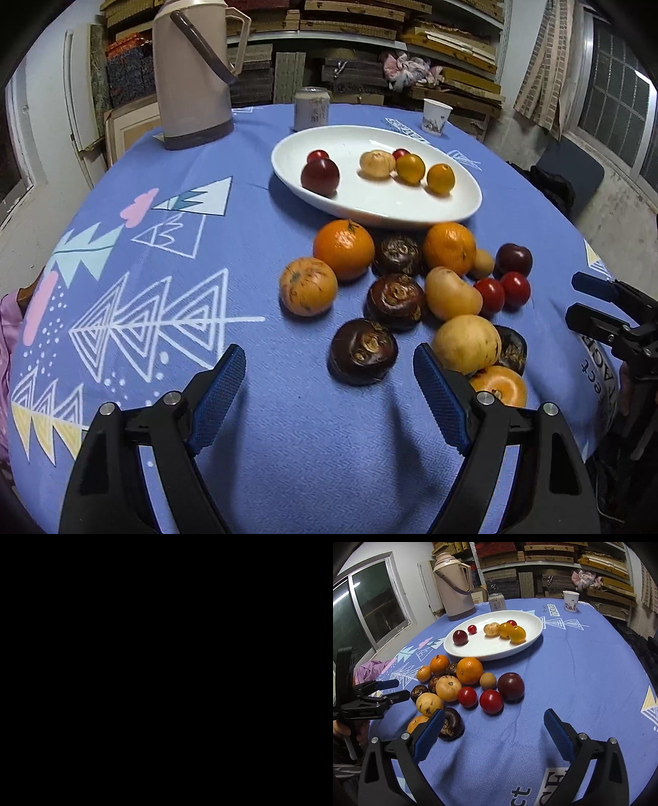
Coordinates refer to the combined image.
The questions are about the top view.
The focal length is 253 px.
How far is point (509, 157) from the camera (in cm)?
128.0
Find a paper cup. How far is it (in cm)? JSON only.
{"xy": [437, 116], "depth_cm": 46.4}
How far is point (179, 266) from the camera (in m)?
0.192
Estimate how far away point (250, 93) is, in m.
1.062
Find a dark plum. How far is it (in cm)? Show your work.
Position in the image: (320, 177)
Edges: (302, 169), (339, 182)
Apparent size = √((339 − 302)² + (182 − 169)²) = 39 px
Actual size ≈ 3.8 cm
Distance = focal length × actual size / apparent size = 253 × 3.8 / 39 = 24.7 cm
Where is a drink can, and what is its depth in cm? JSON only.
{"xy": [311, 109], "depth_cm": 37.0}
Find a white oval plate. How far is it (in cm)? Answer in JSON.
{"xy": [460, 206], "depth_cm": 26.0}
